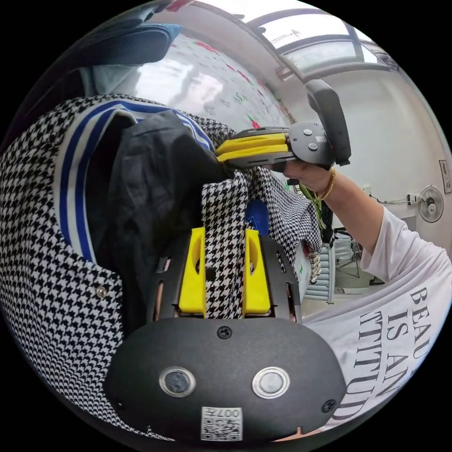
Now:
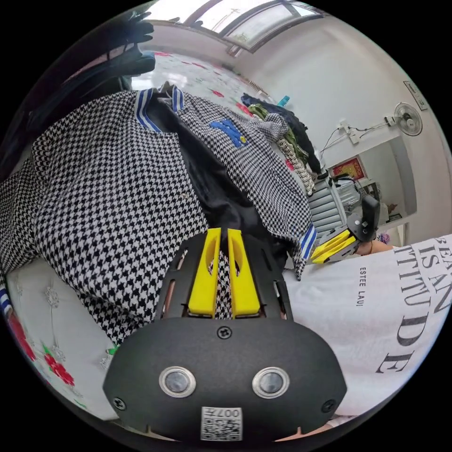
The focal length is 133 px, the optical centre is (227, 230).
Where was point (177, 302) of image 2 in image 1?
on the gripper
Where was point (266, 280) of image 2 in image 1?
on the gripper
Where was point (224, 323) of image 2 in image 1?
on the gripper
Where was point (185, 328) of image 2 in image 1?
on the gripper
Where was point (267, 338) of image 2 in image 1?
on the gripper
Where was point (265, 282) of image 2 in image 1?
on the gripper
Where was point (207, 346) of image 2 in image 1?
on the gripper
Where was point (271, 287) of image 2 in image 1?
on the gripper
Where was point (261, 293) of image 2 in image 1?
on the gripper
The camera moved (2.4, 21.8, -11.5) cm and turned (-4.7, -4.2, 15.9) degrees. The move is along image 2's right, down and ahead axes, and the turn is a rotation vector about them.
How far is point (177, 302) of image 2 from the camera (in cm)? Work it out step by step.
Same point in image 1: it moves with the camera, so can't triangulate
Depth ≈ 6.2 cm
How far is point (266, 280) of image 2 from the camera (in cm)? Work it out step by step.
Same point in image 1: it moves with the camera, so can't triangulate
Depth ≈ 7.6 cm
